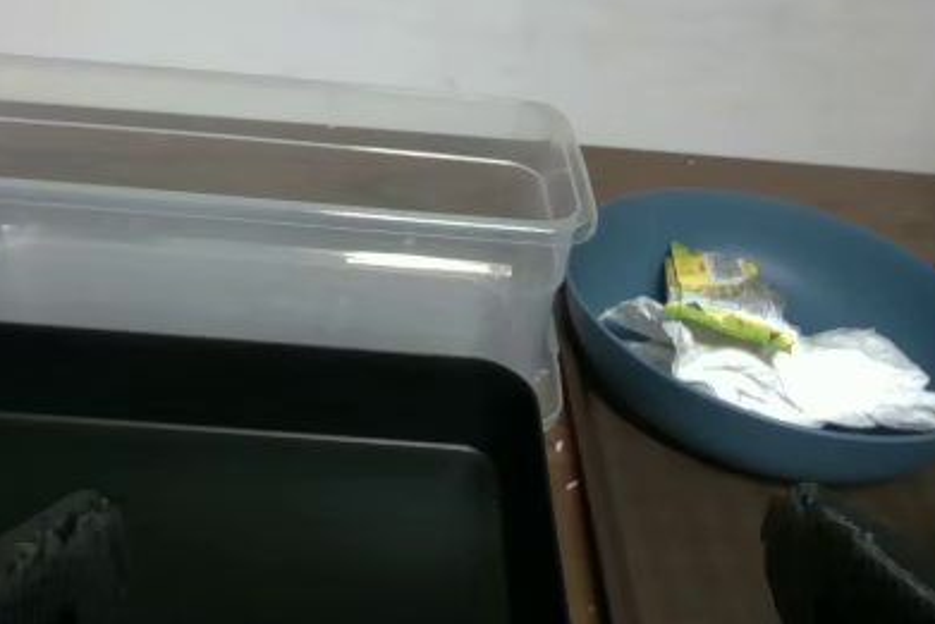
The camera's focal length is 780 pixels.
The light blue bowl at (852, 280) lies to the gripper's right.
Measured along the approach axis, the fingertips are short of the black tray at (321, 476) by 6.5 inches.
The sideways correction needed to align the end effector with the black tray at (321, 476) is 1.8 inches left.
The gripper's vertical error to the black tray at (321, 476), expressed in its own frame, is 5.6 inches down.
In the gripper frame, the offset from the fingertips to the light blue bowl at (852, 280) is 8.8 inches right, 5.0 inches down and 11.9 inches forward.
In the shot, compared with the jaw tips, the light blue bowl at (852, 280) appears higher.
